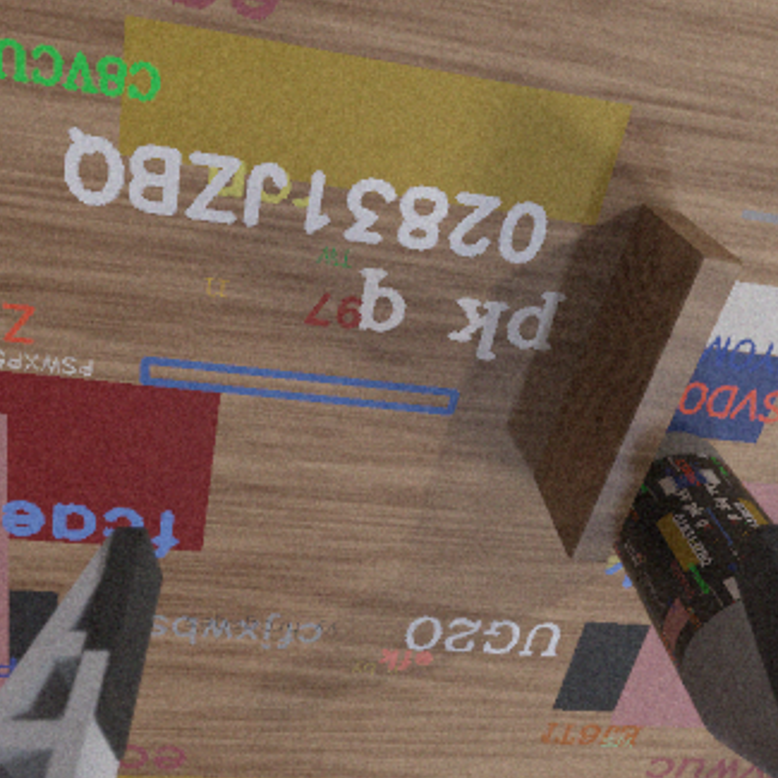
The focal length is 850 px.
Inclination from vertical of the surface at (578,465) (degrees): 0
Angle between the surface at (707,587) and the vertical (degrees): 0
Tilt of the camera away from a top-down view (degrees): 32
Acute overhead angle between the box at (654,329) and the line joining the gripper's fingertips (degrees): 76
